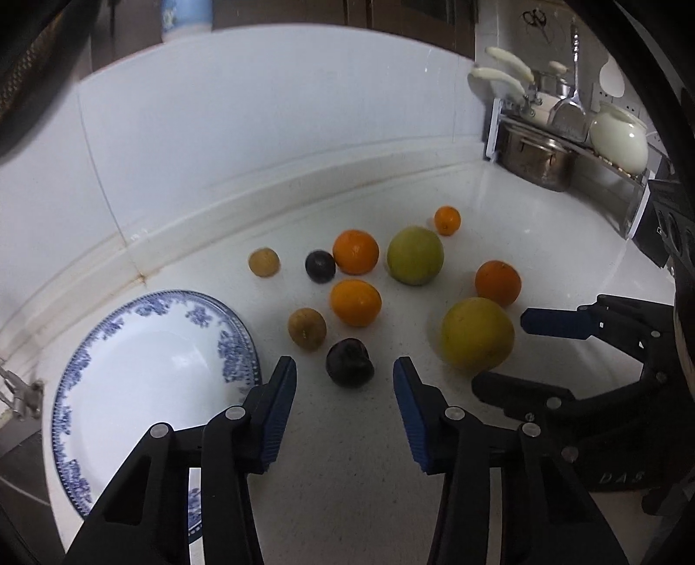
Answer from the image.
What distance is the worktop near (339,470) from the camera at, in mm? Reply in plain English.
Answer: Looking through the camera, the worktop near (339,470) is about 123mm away.
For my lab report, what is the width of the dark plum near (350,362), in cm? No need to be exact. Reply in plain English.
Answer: A gripper closing on the dark plum near (350,362) needs an opening of about 3cm.
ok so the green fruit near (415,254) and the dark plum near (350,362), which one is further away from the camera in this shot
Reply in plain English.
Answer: For the green fruit near (415,254) versus the dark plum near (350,362), the deeper object is the green fruit.
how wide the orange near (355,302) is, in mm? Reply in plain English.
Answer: A grasp on the orange near (355,302) requires a jaw opening of about 37mm.
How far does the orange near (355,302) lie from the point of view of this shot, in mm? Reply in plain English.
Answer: From the viewpoint of this photo, the orange near (355,302) is 181mm away.
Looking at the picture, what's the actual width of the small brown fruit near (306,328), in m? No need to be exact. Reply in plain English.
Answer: A grasp on the small brown fruit near (306,328) requires a jaw opening of about 0.03m.
